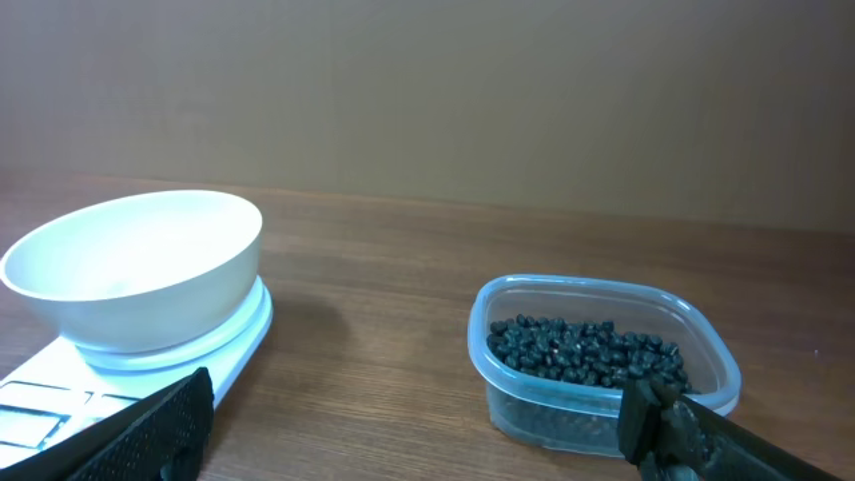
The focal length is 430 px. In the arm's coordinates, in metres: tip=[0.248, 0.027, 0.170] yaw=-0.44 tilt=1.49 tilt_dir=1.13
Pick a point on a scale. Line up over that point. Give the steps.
Scale: pixel (75, 385)
Spot straight below the gripper: below the image
Gap right in the image ≈ -0.236 m
Gap up in the image ≈ 0.140 m
Image right, in the arm's axes = (cos(yaw), sin(yaw)) = (cos(-0.44), sin(-0.44)) = (0.905, -0.426)
Image up, in the arm's axes = (-sin(yaw), cos(yaw)) = (0.426, 0.905)
Move = gap right × image right + gap up × image up = -0.236 × (0.905, -0.426) + 0.140 × (0.426, 0.905) = (-0.154, 0.227) m
Goal = tip + move = (0.248, 0.027) + (-0.154, 0.227) = (0.094, 0.254) m
Distance to move = √((-0.154)² + 0.227²) = 0.274 m
Lined up before the move (within 0.02 m)? 0.274 ≥ 0.02, so no
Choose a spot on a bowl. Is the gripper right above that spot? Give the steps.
Bowl: pixel (131, 273)
Spot straight below the gripper: below the image
Gap right in the image ≈ -0.254 m
Gap up in the image ≈ 0.245 m
Image right, in the arm's axes = (cos(yaw), sin(yaw)) = (cos(-0.44), sin(-0.44)) = (0.905, -0.426)
Image up, in the arm's axes = (-sin(yaw), cos(yaw)) = (0.426, 0.905)
Move = gap right × image right + gap up × image up = -0.254 × (0.905, -0.426) + 0.245 × (0.426, 0.905) = (-0.126, 0.330) m
Goal = tip + move = (0.248, 0.027) + (-0.126, 0.330) = (0.122, 0.357) m
Distance to move = √((-0.126)² + 0.330²) = 0.353 m
Lined up (within 0.02 m)? 0.353 ≥ 0.02, so no
